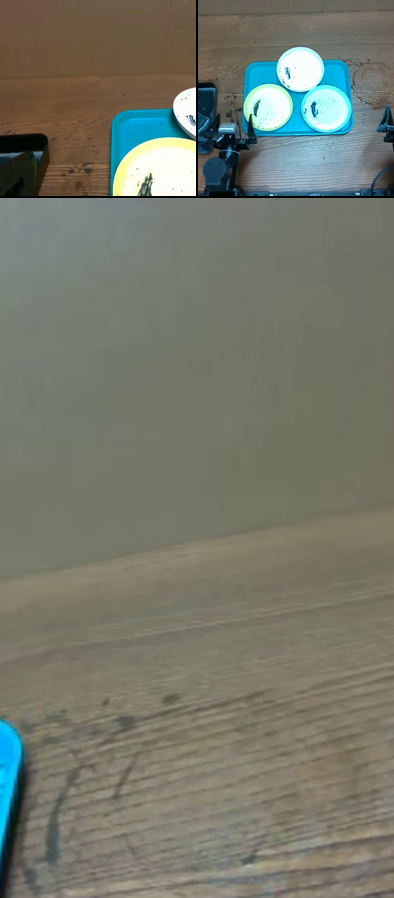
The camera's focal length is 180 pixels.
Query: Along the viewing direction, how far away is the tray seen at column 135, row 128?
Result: 0.369 meters or so.
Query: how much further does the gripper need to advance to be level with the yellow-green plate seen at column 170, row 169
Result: Estimated 0.129 meters.
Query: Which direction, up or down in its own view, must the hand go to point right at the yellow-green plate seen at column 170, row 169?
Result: Camera frame says down.
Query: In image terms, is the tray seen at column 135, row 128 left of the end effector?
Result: No.
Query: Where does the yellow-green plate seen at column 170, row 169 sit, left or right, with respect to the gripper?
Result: Hmm, right.
